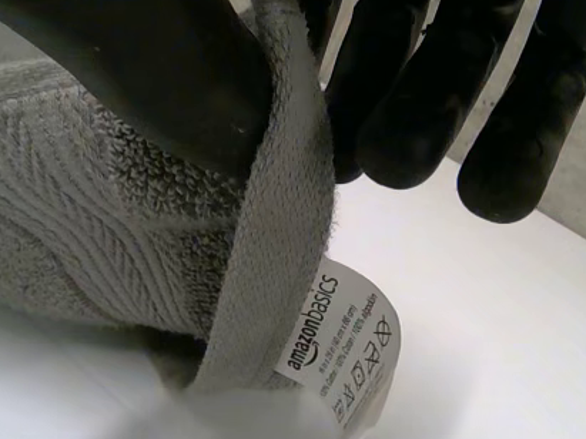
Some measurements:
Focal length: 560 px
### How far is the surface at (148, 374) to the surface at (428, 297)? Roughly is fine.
It comes to 19 centimeters.

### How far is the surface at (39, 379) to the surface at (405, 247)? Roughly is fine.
It comes to 27 centimeters.

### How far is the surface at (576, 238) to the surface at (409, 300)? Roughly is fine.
It comes to 34 centimeters.

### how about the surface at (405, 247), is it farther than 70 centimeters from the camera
No.

